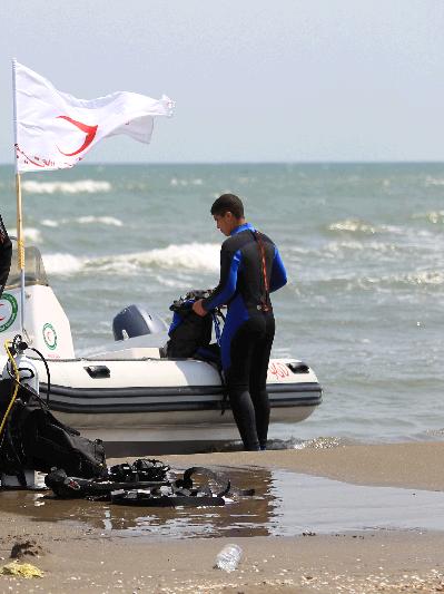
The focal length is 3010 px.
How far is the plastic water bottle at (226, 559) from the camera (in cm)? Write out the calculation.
Opposite edges: (215, 558), (242, 558)
Physical size ≈ 8.6 cm
Apparent size = 242 - 215 = 27 px
Depth = focal length · physical size / apparent size = 3010 · 8.6 / 27 = 958.7 cm
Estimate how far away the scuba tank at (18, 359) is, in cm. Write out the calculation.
Opposite edges: (15, 335), (39, 394)
Physical size ≈ 28.6 cm
Apparent size = √((39 - 15)² + (394 - 335)²) = 64 px
Depth = focal length · physical size / apparent size = 3010 · 28.6 / 64 = 1345.1 cm
